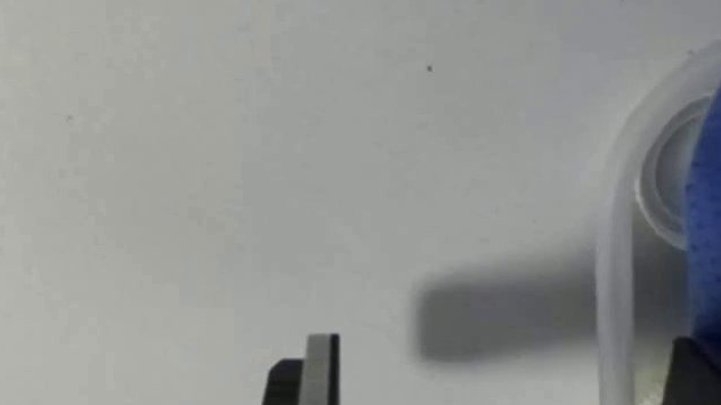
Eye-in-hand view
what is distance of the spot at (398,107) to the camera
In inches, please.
about 7.0 inches
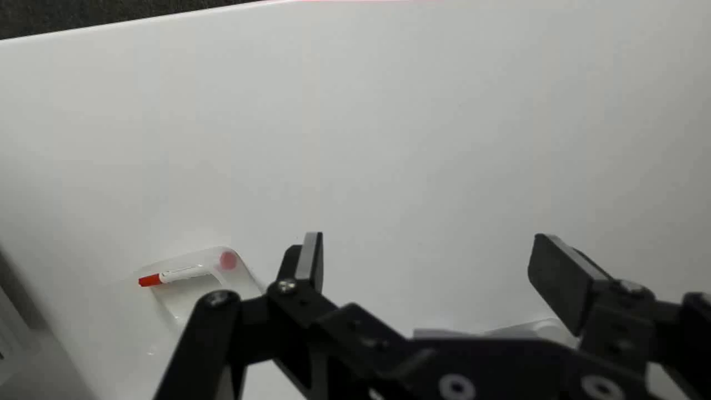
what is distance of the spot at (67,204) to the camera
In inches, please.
about 17.9 inches
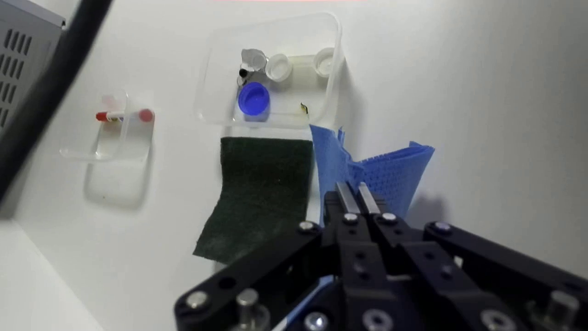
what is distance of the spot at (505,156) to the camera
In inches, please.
about 10.8 inches
